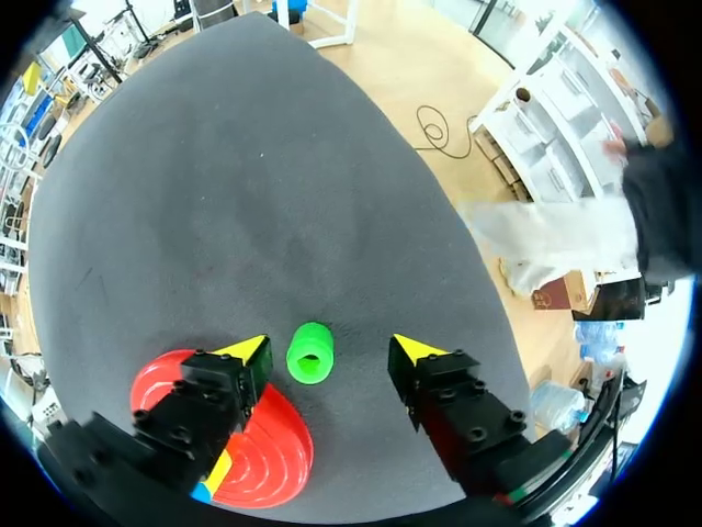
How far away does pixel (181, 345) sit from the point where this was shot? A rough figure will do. Pixel (181, 345) sits about 15 cm away.
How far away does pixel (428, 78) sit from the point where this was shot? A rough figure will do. Pixel (428, 78) sits about 109 cm away.
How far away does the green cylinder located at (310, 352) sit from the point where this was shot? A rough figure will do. The green cylinder located at (310, 352) sits about 11 cm away.
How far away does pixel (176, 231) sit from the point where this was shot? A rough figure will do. Pixel (176, 231) sits about 16 cm away.
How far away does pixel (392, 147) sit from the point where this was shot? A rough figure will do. Pixel (392, 147) sits about 18 cm away.
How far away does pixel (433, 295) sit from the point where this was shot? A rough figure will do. Pixel (433, 295) sits about 16 cm away.
